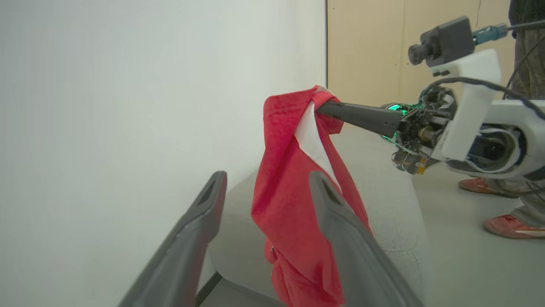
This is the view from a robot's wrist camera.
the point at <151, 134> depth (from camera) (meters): 0.48
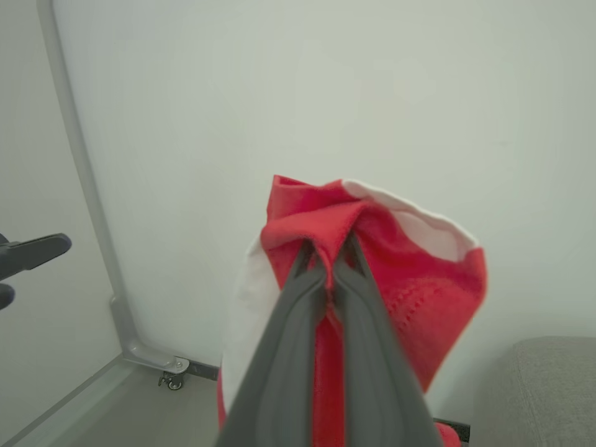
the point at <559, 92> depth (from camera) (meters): 0.35
